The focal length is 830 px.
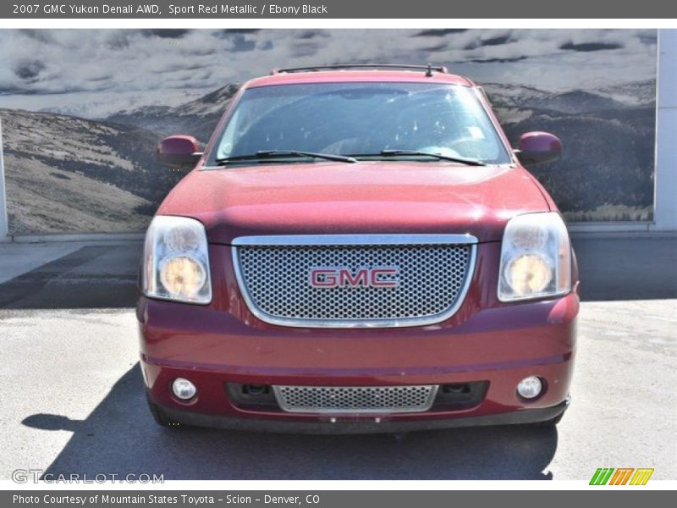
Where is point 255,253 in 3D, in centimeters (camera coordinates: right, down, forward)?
(-33, 0, 329)

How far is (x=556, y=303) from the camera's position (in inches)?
131

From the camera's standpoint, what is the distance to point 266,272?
3271 millimetres

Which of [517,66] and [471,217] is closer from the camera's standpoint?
[471,217]

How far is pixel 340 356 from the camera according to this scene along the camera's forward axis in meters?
3.18

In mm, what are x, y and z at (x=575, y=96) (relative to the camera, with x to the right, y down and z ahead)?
(3252, -2158, 11477)

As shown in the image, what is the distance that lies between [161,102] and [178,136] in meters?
6.68

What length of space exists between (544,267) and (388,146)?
52.9 inches

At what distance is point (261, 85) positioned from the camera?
5031 millimetres

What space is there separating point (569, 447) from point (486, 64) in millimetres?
8366

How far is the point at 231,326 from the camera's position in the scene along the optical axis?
323 cm

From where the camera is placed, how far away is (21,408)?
14.3ft

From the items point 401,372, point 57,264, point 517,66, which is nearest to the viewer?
point 401,372

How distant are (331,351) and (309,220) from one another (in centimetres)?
52

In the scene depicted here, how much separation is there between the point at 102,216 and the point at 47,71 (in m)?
2.10

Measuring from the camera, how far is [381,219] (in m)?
3.28

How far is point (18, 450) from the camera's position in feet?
12.4

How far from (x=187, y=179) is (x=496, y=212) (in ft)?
5.21

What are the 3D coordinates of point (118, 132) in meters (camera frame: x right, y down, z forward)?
(-3.03, -1.67, 11.50)

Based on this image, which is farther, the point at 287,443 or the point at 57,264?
the point at 57,264

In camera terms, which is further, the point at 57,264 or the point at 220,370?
the point at 57,264

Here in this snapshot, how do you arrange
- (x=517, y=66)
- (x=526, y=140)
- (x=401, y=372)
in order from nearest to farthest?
(x=401, y=372) → (x=526, y=140) → (x=517, y=66)

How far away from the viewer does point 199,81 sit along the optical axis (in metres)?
11.4
